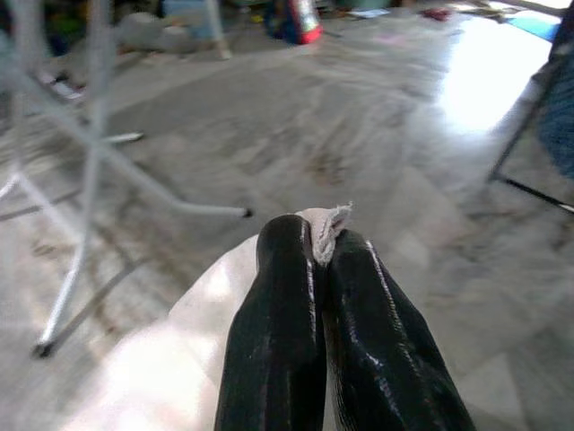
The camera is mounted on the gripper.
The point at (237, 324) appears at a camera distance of 0.07 meters.
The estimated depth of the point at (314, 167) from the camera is 1.23 meters.
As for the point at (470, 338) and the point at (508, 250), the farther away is the point at (508, 250).
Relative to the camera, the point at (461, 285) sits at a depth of 0.95 meters.
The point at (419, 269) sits 0.97 meters from the camera.
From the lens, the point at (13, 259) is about 0.91 meters away.
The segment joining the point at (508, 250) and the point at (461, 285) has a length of 0.22 meters.
